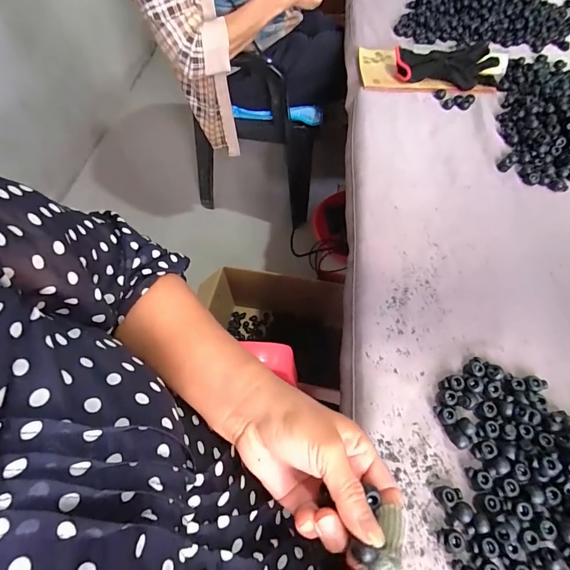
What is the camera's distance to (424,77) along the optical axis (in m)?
0.608

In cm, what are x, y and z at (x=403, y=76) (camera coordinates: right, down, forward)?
(19.6, -34.4, 60.3)

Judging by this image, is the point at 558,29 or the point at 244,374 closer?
the point at 244,374

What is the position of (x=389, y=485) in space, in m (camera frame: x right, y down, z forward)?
(0.072, 0.139, 0.253)

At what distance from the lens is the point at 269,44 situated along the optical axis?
2.692ft

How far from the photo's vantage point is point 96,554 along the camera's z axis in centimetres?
15.3

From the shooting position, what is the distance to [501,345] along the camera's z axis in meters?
0.368

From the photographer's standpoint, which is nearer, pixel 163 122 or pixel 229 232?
pixel 229 232

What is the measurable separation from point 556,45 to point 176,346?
906 mm

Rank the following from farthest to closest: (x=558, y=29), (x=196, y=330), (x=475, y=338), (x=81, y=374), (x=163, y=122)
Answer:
(x=163, y=122), (x=558, y=29), (x=475, y=338), (x=196, y=330), (x=81, y=374)

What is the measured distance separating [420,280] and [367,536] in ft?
0.884

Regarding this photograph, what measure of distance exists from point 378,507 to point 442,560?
0.318 feet

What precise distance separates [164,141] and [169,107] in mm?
156

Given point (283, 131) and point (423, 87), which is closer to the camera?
point (423, 87)

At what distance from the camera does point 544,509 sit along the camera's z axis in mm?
289

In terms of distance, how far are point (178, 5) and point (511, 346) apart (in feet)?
2.444

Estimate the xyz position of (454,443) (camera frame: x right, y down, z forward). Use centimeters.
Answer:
(14.8, 13.8, 31.8)

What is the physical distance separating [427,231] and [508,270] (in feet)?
0.329

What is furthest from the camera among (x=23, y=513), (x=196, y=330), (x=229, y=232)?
(x=229, y=232)

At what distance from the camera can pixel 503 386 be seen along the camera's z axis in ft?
1.110

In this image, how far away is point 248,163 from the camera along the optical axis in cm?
127.8

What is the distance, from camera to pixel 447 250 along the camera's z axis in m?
0.434

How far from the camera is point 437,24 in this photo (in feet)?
2.399
